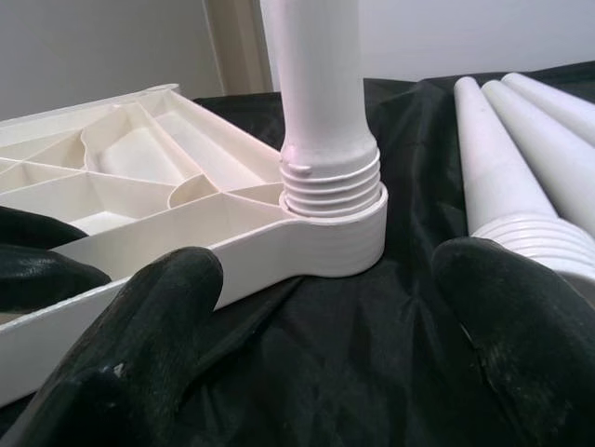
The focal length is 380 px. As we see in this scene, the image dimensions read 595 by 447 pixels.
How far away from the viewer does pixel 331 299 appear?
19.0 centimetres

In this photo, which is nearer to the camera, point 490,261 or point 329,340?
point 490,261

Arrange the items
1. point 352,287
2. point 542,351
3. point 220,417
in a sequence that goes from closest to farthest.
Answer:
1. point 542,351
2. point 220,417
3. point 352,287

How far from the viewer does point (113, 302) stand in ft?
0.24

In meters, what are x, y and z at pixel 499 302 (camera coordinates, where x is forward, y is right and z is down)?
(0.074, 0.040, 0.016)

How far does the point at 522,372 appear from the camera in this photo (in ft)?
0.22

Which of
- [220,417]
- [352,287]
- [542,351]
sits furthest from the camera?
[352,287]

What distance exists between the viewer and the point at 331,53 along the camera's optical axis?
0.515ft

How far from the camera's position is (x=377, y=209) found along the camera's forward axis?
0.19 m

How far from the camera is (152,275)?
7.6cm

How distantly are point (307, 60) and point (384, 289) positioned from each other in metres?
0.12

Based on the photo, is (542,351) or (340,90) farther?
(340,90)

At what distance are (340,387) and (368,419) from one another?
0.02m

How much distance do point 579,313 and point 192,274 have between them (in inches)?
2.87

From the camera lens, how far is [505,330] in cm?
7.1

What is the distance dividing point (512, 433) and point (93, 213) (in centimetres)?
26.6

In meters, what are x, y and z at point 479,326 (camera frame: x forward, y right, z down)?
(0.079, 0.038, 0.023)

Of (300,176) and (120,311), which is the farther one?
(300,176)

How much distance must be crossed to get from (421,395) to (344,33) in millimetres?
144

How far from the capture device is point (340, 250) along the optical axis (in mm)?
195

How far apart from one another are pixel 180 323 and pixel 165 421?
0.055 feet

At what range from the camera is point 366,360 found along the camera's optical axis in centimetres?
15.2

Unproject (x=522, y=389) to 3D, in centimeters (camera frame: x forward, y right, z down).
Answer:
(6.6, 4.0, 3.0)
